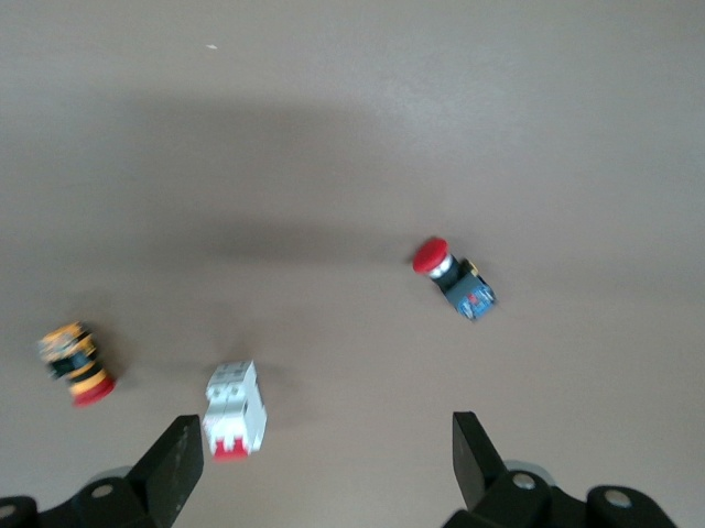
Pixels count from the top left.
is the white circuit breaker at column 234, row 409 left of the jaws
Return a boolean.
true
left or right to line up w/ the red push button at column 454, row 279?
right
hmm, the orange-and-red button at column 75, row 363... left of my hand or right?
left
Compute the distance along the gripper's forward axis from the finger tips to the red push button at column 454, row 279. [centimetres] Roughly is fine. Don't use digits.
twenty-two centimetres
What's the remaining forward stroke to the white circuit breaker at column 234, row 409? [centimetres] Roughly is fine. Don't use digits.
twenty-one centimetres
